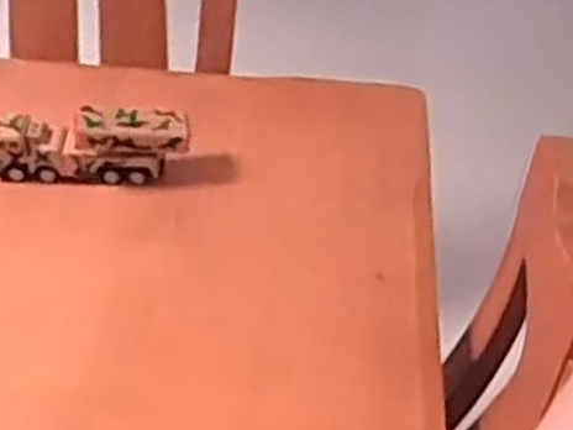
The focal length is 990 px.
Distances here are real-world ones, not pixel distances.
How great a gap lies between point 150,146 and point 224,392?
27.4 cm

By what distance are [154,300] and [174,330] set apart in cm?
3.6

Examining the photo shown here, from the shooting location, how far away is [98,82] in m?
1.088

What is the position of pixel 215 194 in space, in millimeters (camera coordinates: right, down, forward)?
(-70, -20, 986)

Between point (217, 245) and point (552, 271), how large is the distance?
0.313m

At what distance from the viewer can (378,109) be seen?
1094 millimetres

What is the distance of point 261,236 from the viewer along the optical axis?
940 millimetres

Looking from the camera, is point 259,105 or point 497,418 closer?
point 497,418

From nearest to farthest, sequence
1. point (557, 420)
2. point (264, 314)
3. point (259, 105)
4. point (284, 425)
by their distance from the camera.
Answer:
1. point (557, 420)
2. point (284, 425)
3. point (264, 314)
4. point (259, 105)

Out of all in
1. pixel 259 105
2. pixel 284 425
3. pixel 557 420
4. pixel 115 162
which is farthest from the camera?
pixel 259 105

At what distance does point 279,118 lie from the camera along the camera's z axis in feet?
3.469

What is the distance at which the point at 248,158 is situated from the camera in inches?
39.99

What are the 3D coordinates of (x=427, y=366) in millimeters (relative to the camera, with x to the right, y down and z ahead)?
(126, 135, 874)

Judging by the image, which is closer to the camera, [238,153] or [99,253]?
[99,253]

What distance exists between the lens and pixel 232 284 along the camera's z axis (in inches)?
35.28

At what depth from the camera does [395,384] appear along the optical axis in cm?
84.6

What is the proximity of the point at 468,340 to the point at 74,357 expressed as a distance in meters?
0.341

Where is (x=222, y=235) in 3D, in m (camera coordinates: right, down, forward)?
(-0.060, 0.019, 0.943)

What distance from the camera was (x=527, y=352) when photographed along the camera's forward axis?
2.702 feet

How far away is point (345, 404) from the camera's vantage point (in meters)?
0.820

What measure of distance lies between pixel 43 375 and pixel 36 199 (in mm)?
216

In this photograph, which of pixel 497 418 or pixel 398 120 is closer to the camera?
pixel 497 418

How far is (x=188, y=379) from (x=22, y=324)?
147 millimetres
